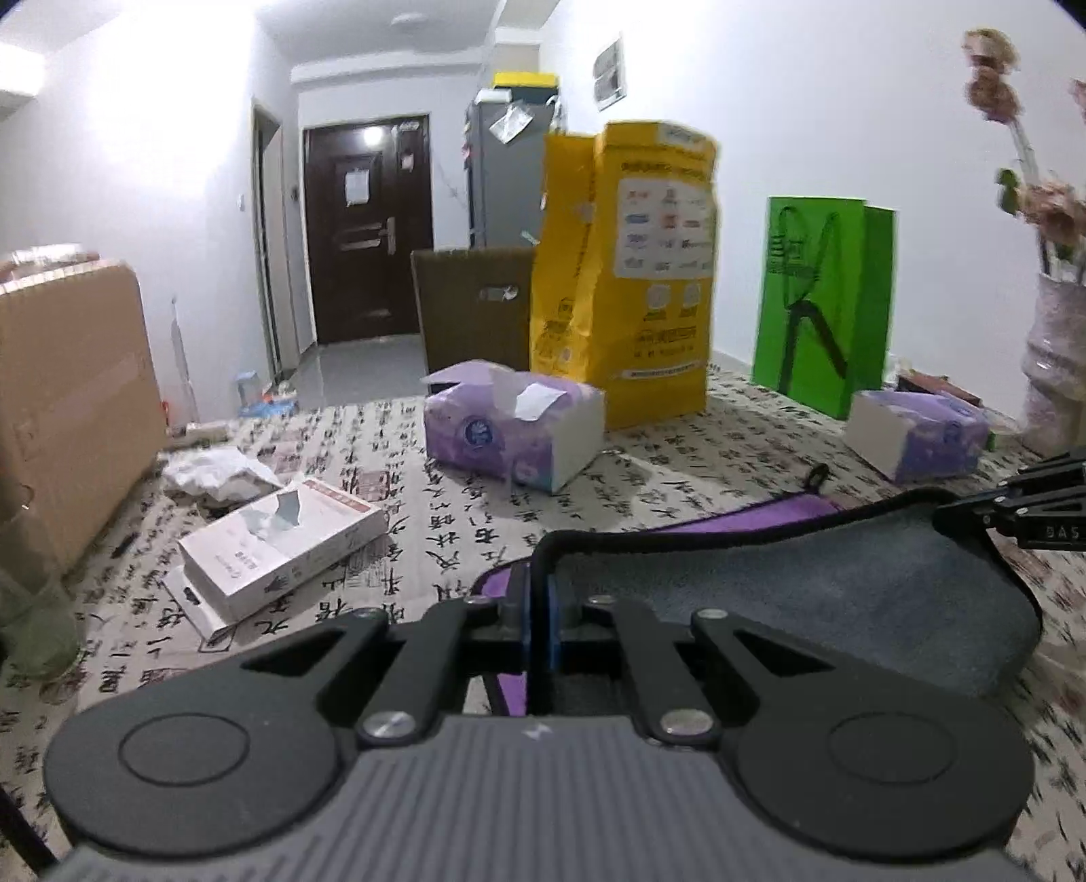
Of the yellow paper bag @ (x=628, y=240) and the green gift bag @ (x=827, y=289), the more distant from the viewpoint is the green gift bag.
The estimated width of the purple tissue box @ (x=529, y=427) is 8.8 cm.
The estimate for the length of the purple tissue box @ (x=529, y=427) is 16.0 cm.
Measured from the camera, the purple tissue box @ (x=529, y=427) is 38.3 cm away.
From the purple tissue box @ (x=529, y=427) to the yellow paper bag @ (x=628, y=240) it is 19.5 cm.
